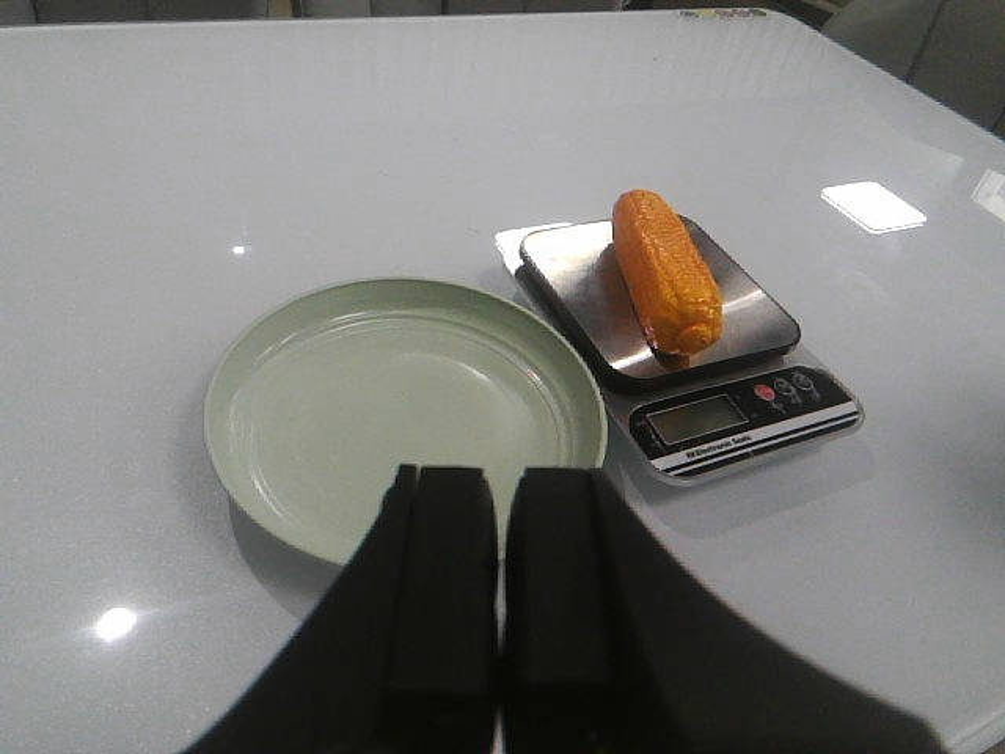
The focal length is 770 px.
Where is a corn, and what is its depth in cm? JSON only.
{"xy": [676, 294], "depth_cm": 40.8}
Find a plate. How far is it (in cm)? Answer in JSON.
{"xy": [368, 377], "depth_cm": 42.6}
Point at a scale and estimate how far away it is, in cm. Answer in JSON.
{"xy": [716, 412], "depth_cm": 42.1}
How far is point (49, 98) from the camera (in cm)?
61.7
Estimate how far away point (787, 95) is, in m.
0.837
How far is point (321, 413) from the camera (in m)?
0.401
